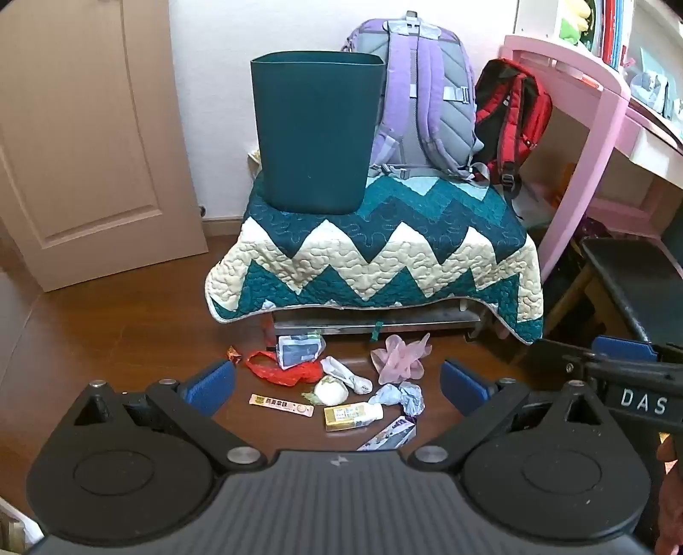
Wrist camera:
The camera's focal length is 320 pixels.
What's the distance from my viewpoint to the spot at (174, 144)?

76.6 centimeters.

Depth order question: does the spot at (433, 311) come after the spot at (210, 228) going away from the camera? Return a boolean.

False

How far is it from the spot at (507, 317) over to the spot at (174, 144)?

99.8 centimeters.

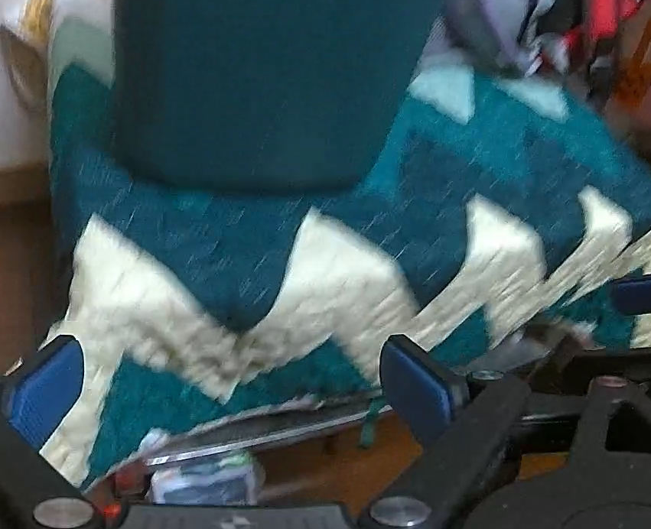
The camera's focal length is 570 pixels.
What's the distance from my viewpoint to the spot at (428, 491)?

6.8 centimeters.

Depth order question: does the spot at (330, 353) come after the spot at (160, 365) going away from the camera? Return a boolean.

True

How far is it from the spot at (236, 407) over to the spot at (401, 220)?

19.5 centimeters.

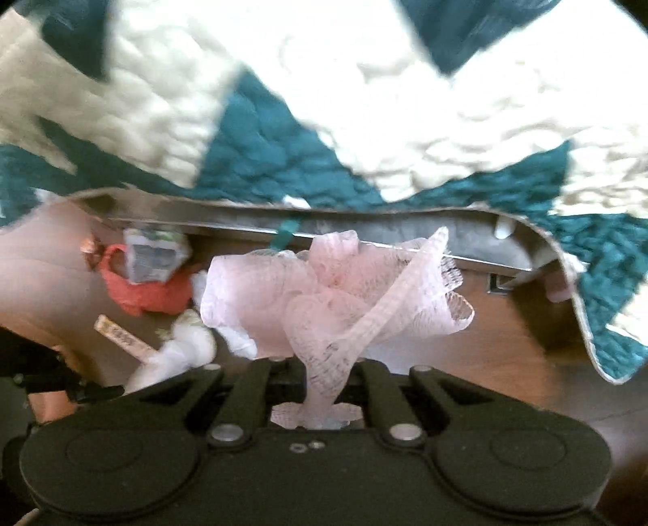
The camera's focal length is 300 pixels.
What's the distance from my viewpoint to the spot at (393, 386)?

7.9 centimeters.

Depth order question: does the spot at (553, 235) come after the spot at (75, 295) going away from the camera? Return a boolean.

False

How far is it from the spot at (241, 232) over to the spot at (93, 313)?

32.8 centimeters.

